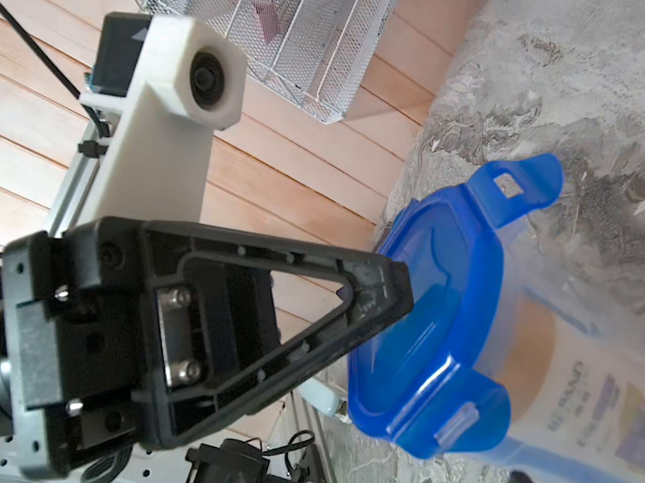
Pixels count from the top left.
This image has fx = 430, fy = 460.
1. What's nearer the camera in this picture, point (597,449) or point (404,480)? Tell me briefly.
Closer: point (597,449)
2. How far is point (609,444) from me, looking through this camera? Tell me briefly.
It's about 129 mm away.
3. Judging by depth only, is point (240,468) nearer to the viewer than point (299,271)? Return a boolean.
False
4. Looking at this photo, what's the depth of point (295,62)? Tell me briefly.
Roughly 667 mm from the viewpoint.
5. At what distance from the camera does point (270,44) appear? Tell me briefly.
660 mm from the camera.
